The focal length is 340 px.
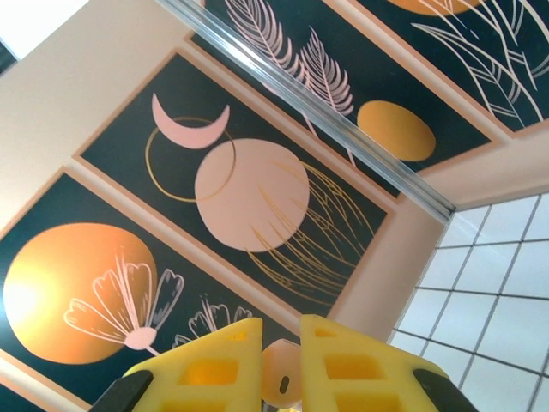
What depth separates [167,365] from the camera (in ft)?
0.214

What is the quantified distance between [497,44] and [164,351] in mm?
742

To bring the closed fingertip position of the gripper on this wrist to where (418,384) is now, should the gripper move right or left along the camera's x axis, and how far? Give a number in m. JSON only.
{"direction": "right", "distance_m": 0.023}

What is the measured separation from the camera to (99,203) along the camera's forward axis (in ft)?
2.184

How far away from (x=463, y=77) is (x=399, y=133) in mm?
203

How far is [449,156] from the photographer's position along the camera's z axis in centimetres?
69.0

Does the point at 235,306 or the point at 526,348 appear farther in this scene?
the point at 235,306

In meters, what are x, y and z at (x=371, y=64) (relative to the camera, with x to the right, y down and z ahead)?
(0.177, -0.262, 0.610)

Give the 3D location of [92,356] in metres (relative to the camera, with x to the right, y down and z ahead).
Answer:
(-0.336, 0.271, 0.619)

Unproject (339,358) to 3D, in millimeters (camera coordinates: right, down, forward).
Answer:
(13, 31, 70)

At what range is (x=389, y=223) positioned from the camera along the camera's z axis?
806 mm

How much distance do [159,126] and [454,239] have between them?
26.30 inches

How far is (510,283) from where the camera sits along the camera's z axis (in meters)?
0.515

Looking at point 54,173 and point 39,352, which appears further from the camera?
point 54,173

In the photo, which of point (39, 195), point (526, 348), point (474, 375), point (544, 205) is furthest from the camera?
point (39, 195)

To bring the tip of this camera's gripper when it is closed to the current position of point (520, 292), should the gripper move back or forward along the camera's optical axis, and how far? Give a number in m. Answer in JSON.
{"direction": "forward", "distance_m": 0.398}

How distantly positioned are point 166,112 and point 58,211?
0.955ft

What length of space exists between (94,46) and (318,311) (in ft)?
2.416

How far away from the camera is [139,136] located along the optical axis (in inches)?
27.72

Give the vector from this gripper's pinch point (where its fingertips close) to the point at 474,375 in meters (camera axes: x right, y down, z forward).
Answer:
(0.280, 0.199, 0.378)

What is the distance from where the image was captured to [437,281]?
26.36 inches

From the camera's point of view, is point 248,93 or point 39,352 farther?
point 248,93

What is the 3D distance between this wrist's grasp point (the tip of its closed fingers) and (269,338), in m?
0.651

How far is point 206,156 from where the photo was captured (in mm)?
732

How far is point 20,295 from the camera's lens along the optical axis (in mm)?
607

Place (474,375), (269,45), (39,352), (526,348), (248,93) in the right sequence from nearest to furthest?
(526,348) → (474,375) → (39,352) → (269,45) → (248,93)

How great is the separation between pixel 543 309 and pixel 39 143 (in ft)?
2.894
